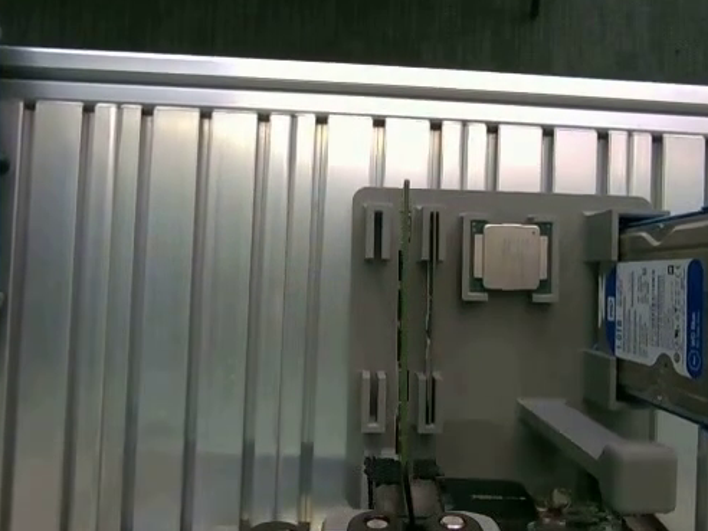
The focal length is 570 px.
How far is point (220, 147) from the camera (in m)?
0.39
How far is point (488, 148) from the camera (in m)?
0.40
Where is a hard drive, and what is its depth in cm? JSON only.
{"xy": [700, 318], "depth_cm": 27.6}
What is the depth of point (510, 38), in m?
1.27
